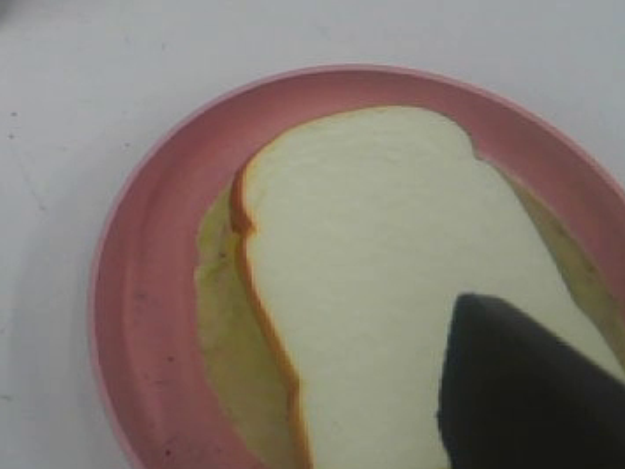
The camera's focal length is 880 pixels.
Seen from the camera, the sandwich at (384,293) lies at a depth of 294 mm.
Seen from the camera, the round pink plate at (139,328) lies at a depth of 332 mm.
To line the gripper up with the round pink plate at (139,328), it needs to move 15 mm to the left.
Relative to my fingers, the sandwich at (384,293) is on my right.
